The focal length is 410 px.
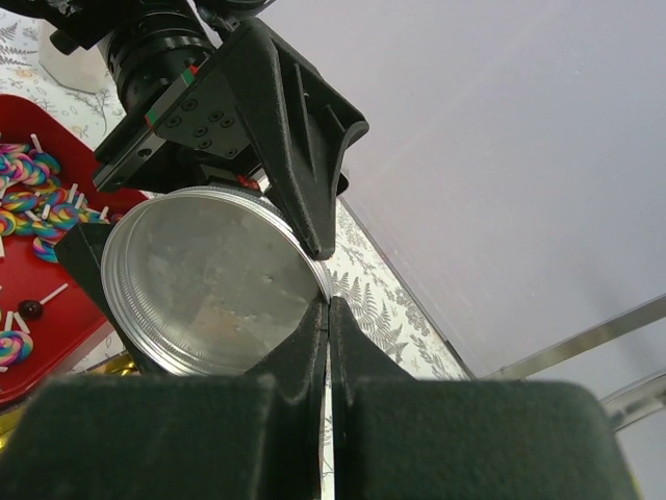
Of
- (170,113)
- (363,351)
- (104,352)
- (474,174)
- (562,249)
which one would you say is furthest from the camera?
(474,174)

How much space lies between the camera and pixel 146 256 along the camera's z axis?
15.2 cm

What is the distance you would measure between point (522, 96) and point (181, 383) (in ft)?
1.91

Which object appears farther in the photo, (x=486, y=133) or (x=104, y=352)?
(x=486, y=133)

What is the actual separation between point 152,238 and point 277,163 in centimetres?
5.4

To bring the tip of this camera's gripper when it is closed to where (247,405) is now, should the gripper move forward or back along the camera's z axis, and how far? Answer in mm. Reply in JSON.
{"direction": "back", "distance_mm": 116}

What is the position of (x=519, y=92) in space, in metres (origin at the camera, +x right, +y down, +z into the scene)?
(0.236, -0.205, 0.513)

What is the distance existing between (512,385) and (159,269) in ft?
0.48

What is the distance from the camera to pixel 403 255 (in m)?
0.66

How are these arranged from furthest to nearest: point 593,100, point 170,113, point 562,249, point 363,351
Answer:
point 562,249 > point 593,100 > point 170,113 > point 363,351

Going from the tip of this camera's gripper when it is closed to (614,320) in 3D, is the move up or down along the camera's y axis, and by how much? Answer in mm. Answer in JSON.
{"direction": "down", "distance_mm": 52}

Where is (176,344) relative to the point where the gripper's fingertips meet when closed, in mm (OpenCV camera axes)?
(-63, 18, 18)

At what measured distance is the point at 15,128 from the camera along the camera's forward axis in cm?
33.0

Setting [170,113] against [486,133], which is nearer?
[170,113]

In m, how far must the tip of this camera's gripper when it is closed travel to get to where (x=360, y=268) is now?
0.43

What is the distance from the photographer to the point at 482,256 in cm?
58.5

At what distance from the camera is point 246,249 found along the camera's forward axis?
0.478 feet

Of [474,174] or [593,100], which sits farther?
[474,174]

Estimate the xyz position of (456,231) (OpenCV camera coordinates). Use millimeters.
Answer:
(180, -34, 599)

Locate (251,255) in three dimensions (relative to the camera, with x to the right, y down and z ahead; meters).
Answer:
(-0.029, 0.000, 0.147)

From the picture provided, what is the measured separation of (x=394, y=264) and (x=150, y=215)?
0.55m

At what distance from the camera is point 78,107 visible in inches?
16.80

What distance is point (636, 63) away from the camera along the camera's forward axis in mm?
444

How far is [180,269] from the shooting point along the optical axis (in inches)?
6.15

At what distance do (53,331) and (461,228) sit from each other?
0.50 meters

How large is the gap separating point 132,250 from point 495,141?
51.2 centimetres

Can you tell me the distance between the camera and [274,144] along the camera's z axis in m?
0.14
